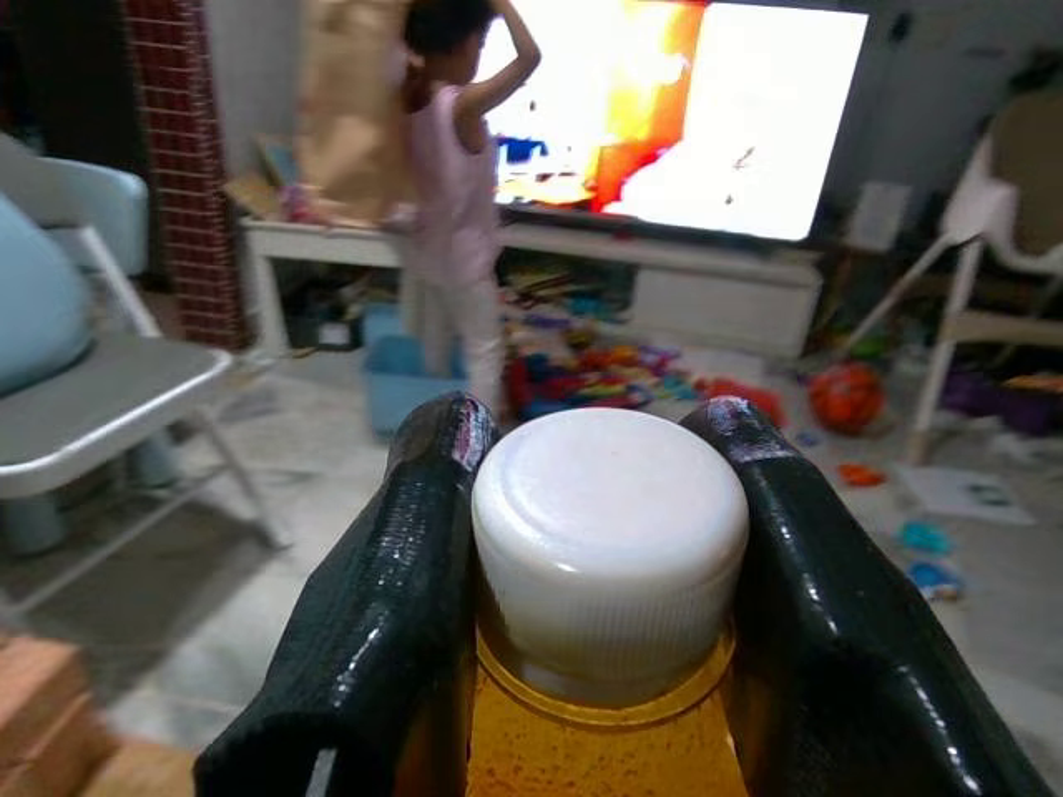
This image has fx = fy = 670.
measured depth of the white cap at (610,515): 6.5 centimetres.
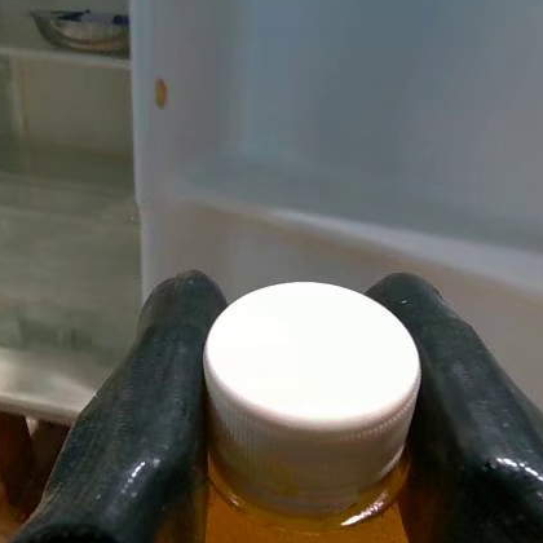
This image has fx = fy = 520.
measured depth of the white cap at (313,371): 6.3 centimetres.
